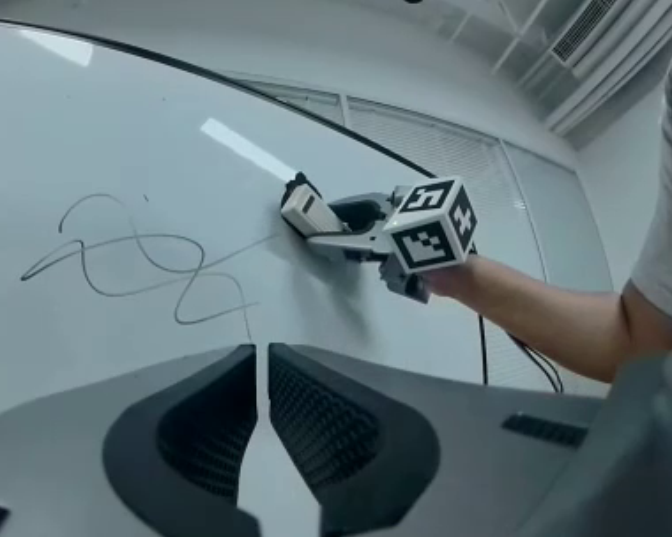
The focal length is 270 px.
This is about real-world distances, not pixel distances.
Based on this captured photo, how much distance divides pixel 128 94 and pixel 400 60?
1.760 m

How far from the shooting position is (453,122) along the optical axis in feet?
4.635

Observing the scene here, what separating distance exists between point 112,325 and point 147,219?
0.125 metres

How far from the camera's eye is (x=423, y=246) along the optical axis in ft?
0.893

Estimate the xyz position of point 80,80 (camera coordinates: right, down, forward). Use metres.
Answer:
(-0.336, -0.251, 0.195)

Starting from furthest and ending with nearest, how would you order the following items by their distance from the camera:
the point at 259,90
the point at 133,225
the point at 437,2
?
1. the point at 437,2
2. the point at 259,90
3. the point at 133,225

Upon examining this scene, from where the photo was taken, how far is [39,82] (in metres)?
0.155

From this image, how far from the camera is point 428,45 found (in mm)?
1631

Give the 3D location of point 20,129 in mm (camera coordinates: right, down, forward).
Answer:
(-364, -152, 144)

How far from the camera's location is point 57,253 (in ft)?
0.585

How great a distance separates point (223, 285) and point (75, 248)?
0.174 m

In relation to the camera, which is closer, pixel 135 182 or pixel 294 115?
pixel 135 182

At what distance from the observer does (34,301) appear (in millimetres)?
158

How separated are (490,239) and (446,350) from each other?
939 mm

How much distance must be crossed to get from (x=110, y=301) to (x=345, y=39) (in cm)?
183.0

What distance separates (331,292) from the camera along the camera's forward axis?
404mm

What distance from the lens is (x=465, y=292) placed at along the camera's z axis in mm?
320

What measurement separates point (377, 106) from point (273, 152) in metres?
1.109

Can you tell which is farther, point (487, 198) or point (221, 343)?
point (487, 198)

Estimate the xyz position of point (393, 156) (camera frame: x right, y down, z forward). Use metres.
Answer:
(0.147, -0.263, 0.619)

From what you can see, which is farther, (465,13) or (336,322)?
(465,13)

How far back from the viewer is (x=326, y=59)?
1202 mm

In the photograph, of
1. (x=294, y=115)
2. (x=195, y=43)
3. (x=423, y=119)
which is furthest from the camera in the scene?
(x=423, y=119)
